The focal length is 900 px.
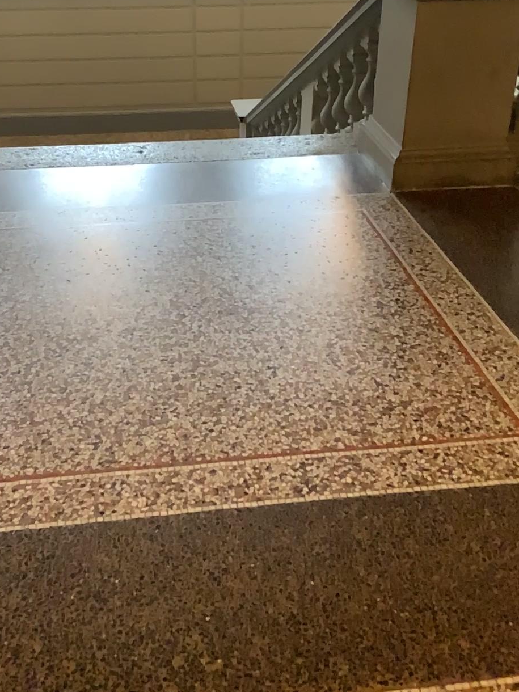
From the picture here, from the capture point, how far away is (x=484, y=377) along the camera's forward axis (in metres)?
2.70

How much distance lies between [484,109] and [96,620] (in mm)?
2943

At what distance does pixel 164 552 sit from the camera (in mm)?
2041

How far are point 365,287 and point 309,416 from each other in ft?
2.68

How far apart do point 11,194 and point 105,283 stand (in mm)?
1034

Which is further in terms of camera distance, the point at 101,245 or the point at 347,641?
the point at 101,245

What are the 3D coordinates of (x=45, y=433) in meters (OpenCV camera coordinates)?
(-0.57, 0.23, 2.40)

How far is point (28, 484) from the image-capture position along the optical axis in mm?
2227

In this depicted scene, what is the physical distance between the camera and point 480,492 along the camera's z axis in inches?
88.6

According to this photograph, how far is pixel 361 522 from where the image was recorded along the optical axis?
2.14 metres

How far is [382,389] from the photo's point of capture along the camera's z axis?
8.63 feet

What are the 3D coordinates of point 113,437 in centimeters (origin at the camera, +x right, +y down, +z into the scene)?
(-39, 24, 240)

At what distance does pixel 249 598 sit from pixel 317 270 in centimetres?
160

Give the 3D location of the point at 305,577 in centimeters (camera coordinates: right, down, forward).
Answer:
(10, 50, 199)

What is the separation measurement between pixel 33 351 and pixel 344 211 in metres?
1.58

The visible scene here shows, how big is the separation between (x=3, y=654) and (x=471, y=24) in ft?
10.1

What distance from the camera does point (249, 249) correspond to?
3440 millimetres

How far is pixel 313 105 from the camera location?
477 centimetres

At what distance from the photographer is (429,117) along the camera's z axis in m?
3.92
